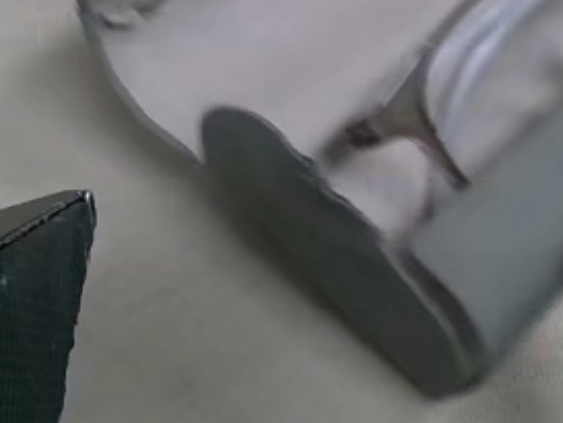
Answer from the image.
As for the surface at (493, 188) and the surface at (1, 139), the farther away is the surface at (1, 139).
In the comparison between the surface at (343, 168) and the surface at (495, 3), the closer to the camera is the surface at (343, 168).
Along the camera's viewing axis, the surface at (361, 364) is 13.2 cm out.
Checking the surface at (31, 331) against the surface at (326, 153), the farther from the camera turns out to be the surface at (326, 153).
The direct distance between the surface at (495, 3) and the surface at (361, 364) works out to 8.9 cm.
